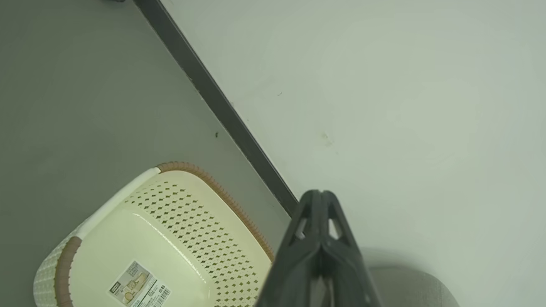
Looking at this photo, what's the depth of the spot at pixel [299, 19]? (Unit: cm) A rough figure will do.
approx. 55cm

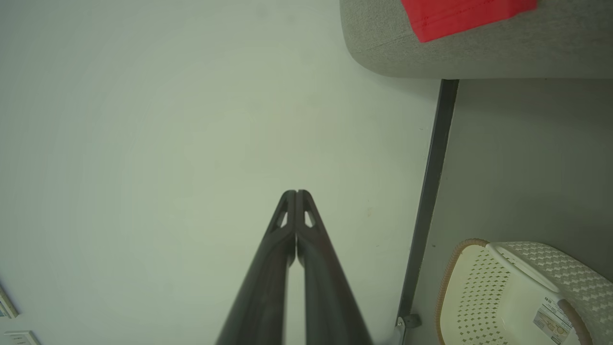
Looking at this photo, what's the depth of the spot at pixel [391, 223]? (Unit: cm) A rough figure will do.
approx. 73cm

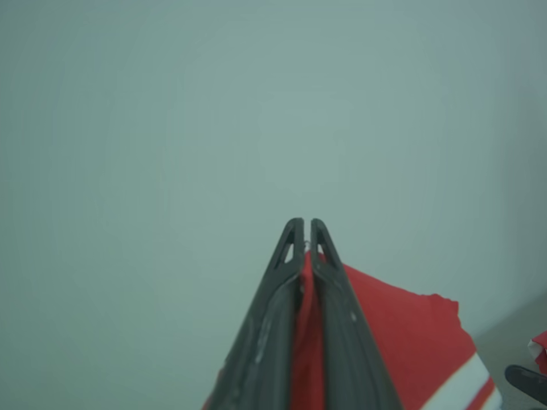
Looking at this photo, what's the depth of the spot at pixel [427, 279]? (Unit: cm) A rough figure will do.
approx. 64cm

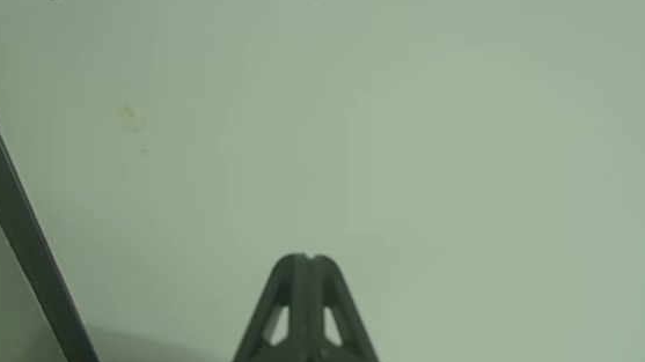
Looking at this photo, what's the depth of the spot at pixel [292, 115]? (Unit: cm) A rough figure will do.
approx. 52cm

